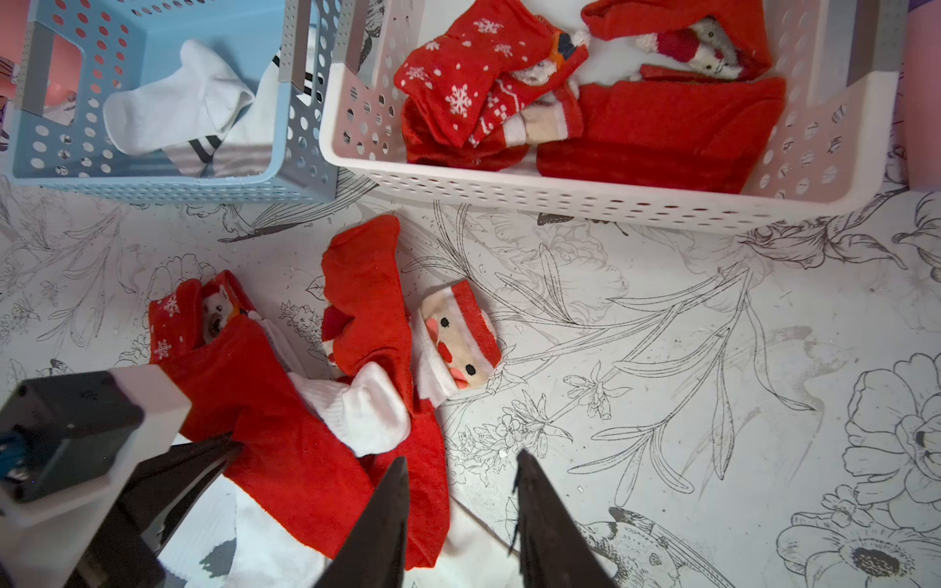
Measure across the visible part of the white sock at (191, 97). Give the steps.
Actual size ≈ 15.0 cm
Edge pixels: (119, 149), (231, 69)
Size in pixels = √((231 − 119)² + (149 − 69)²) = 138 px
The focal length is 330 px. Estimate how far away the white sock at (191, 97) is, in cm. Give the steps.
Distance from the camera = focal length × actual size / size in pixels = 330 × 15.0 / 138 = 35.9 cm
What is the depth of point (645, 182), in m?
0.228
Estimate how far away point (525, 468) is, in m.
0.088
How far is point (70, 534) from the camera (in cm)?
13.3
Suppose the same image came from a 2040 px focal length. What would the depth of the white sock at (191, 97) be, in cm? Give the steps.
Distance from the camera = focal length × actual size / size in pixels = 2040 × 15.0 / 138 = 221.7 cm
